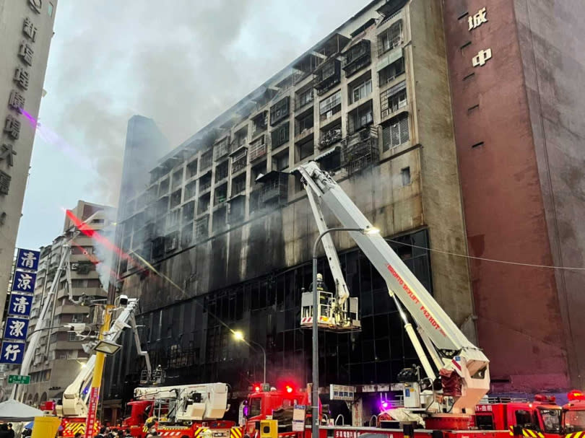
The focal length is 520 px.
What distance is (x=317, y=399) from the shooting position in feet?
50.6

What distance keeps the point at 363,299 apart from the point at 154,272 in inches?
1211

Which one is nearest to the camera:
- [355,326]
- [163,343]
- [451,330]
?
[451,330]

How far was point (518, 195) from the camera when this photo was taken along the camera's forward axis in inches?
1137

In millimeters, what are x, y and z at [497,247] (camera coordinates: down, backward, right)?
(1583, -29031, 11510)

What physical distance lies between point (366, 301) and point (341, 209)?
9.97 m

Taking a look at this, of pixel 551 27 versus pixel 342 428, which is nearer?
pixel 342 428

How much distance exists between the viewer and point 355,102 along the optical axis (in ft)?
120

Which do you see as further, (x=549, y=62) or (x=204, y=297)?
(x=204, y=297)

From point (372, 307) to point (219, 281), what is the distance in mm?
17811

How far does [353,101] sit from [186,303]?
78.9ft

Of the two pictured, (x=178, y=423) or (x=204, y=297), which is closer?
(x=178, y=423)

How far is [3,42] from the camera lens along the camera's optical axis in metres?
26.4

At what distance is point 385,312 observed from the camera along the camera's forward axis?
95.9 feet

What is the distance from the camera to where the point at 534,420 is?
1638 centimetres

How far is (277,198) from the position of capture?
4025 cm

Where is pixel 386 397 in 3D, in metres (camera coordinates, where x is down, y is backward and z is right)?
(9.90, -28.53, 5.17)

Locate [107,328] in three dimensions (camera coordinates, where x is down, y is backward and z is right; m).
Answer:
(3.38, -15.88, -5.70)

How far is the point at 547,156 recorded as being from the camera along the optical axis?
96.7 feet

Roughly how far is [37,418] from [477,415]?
14521mm

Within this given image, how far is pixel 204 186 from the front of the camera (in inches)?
2044

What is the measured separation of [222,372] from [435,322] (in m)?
28.0

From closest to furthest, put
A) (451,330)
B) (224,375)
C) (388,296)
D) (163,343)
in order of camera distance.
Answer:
(451,330)
(388,296)
(224,375)
(163,343)
